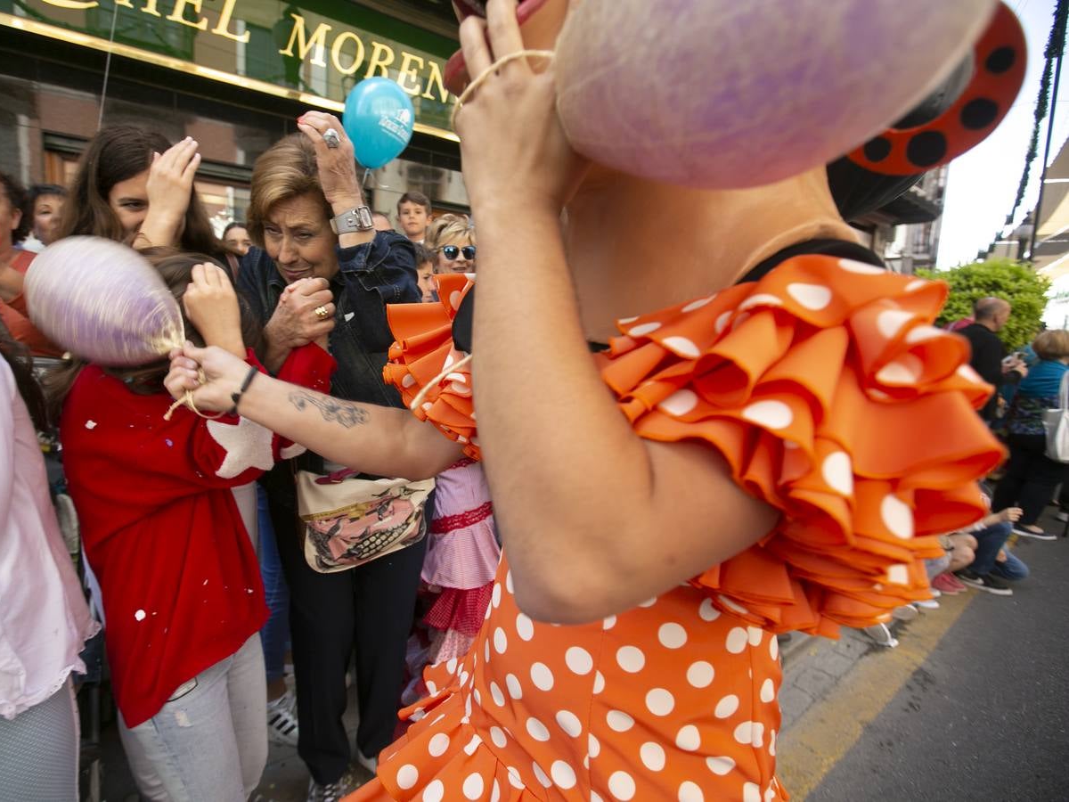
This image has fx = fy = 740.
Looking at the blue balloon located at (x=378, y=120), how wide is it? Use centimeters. About 18.7 cm.
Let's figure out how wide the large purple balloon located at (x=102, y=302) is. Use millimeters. About 159 mm.
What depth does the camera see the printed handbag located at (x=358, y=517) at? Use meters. About 1.589 m.
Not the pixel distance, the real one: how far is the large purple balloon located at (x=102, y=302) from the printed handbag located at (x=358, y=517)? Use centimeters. About 77.3 cm.
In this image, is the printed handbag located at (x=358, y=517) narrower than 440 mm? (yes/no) Yes.
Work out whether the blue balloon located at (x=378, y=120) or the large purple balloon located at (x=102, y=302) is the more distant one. The blue balloon.
